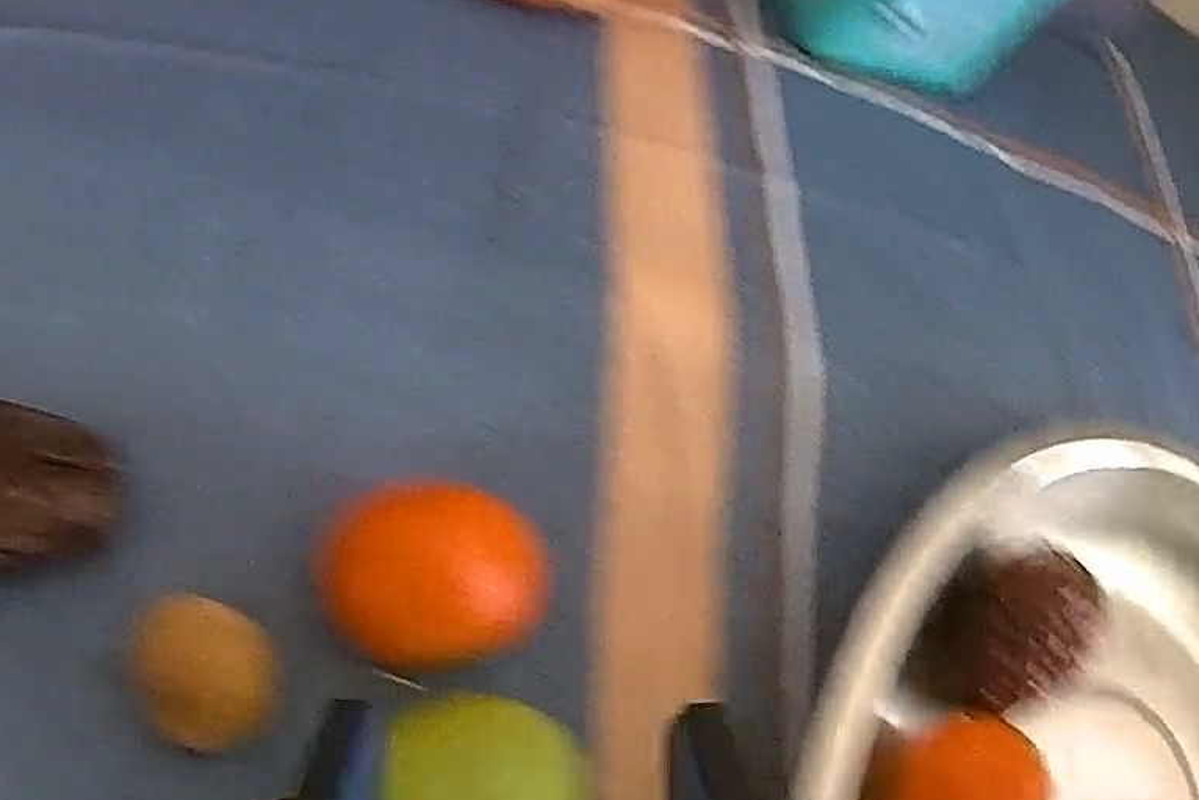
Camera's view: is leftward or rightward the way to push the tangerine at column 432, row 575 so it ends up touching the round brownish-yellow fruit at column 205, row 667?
Leftward.

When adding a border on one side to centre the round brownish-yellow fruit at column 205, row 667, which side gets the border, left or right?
Left.

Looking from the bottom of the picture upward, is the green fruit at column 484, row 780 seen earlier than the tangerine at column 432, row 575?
Yes.

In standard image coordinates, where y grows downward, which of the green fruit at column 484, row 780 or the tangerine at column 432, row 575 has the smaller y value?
The tangerine.

